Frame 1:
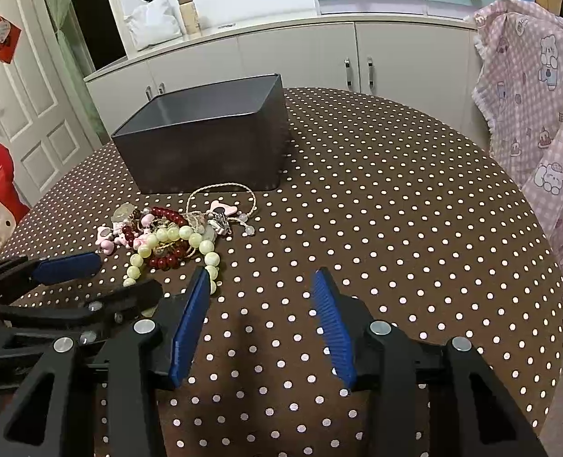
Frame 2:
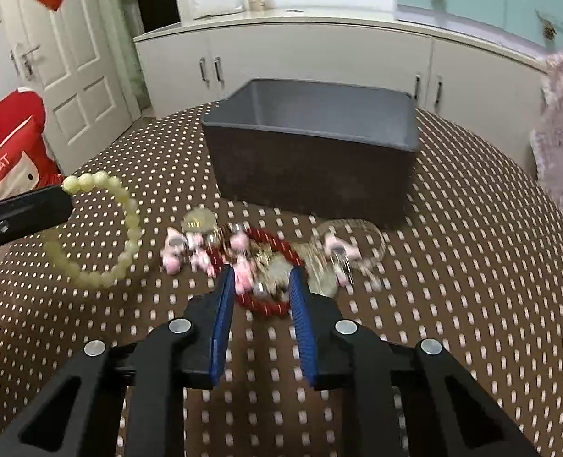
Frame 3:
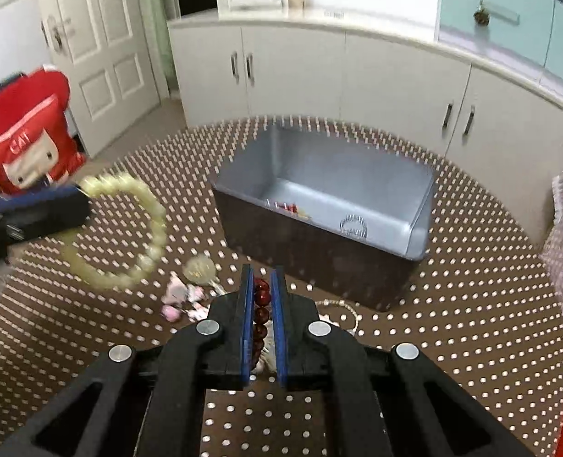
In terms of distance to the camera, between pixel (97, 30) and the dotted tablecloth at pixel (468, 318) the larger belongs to pixel (97, 30).
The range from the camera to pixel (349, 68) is 72.9cm.
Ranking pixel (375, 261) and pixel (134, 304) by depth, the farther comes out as pixel (134, 304).
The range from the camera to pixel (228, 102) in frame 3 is 104.9cm.
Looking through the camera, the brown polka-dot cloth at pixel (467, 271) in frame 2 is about 15.9cm away.
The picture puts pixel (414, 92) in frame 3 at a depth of 68.0cm.
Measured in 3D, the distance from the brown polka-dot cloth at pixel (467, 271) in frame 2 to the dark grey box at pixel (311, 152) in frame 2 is 13.0cm.
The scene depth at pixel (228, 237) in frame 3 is 22.0cm.
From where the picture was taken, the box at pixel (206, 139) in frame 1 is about 19.7cm away.
